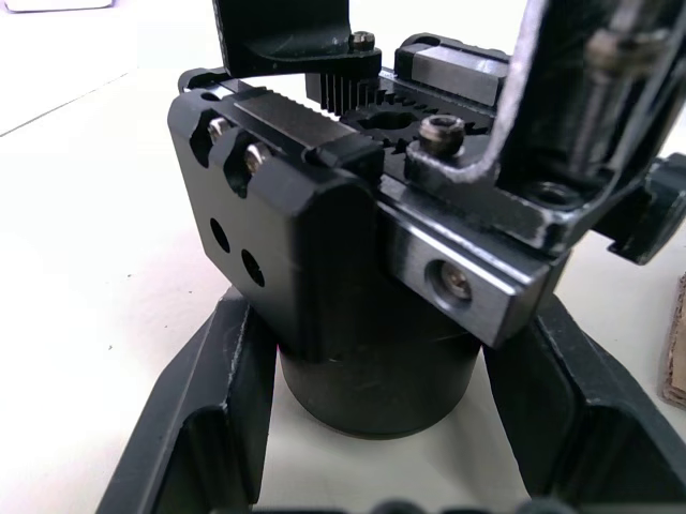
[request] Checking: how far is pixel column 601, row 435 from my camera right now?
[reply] 0.058 metres, roughly.
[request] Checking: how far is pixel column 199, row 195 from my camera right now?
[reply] 0.067 metres, roughly.
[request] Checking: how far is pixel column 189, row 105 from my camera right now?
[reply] 0.065 metres, roughly.
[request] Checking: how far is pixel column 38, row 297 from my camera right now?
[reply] 0.114 metres, roughly.
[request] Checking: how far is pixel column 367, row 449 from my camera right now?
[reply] 0.085 metres, roughly.
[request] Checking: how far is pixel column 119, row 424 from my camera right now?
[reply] 0.087 metres, roughly.
